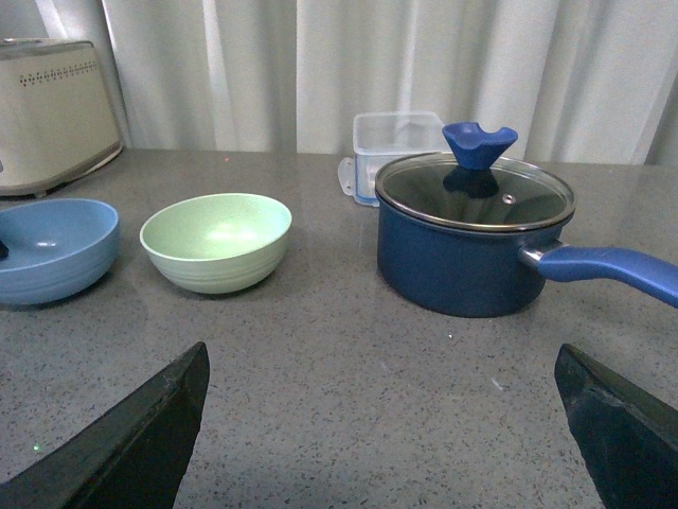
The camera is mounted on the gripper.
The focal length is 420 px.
lateral move to align with the blue bowl seen at column 53, row 249 = 298 mm to the left
gap fingertips the green bowl seen at column 217, row 241 = 355 mm
the dark navy pot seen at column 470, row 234 lateral side relative to the gripper = right
fingertip approach offset of the dark navy pot = 192 mm
the blue bowl seen at column 53, row 249 forward separation from the fingertips along the gripper's axis = 294 mm
